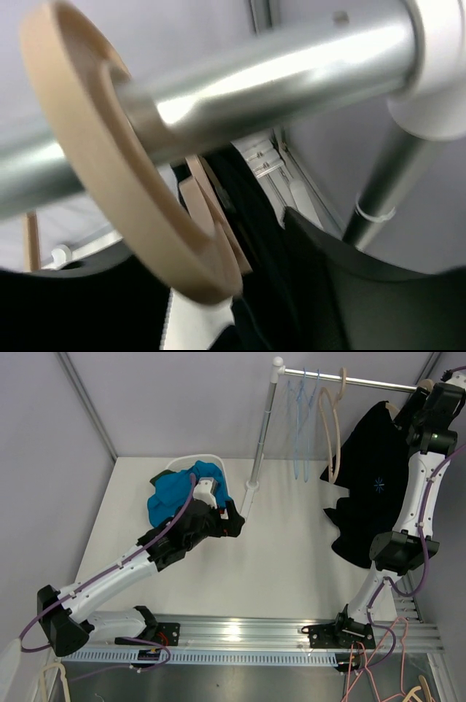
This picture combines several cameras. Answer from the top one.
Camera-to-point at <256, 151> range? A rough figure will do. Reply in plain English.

As far as I can tell, the point at <256, 151> is 25 inches from the camera.

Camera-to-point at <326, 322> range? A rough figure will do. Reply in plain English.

As far as I can tell, the point at <326, 322> is 3 inches from the camera.

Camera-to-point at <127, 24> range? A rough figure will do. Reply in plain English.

As far as I can tell, the point at <127, 24> is 12 inches from the camera.

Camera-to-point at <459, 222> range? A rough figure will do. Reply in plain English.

As far as I can tell, the point at <459, 222> is 9 inches from the camera.

